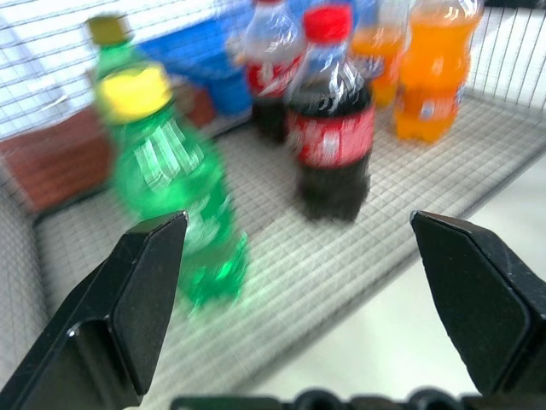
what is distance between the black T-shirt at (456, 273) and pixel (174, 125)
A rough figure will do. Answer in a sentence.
There isn't a black T-shirt in this view.

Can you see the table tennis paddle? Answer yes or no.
No

Can you see the cola bottle? Answer yes or no.
Yes

